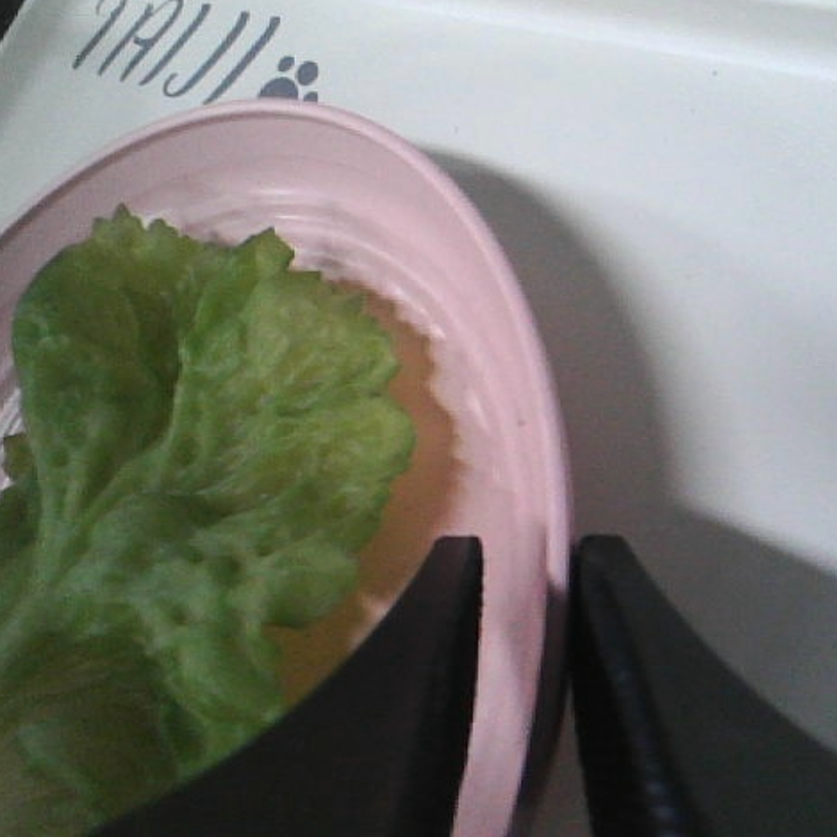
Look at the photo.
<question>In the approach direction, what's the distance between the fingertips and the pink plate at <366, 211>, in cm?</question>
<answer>8.4 centimeters</answer>
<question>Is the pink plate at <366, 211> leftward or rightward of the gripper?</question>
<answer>Left</answer>
